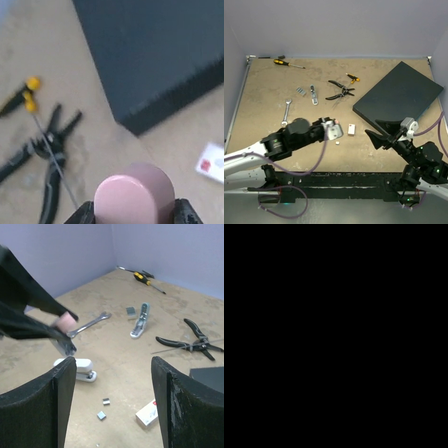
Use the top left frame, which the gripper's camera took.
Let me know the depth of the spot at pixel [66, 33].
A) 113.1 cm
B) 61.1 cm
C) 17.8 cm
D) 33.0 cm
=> B) 61.1 cm
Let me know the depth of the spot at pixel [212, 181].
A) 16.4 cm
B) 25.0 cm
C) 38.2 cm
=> C) 38.2 cm
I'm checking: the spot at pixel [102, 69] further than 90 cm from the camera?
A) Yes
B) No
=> B) No
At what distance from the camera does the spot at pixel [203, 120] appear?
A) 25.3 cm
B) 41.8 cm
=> B) 41.8 cm
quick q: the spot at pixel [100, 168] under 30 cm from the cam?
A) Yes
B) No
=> B) No
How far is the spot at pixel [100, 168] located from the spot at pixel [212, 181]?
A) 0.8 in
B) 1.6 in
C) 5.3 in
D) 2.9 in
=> C) 5.3 in
